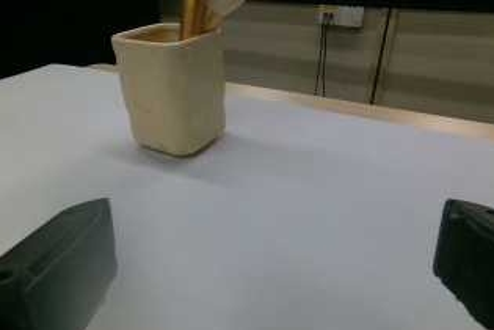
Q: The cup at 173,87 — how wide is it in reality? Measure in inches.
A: ~3.7in
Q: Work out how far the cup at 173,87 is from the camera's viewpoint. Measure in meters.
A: ~0.290m
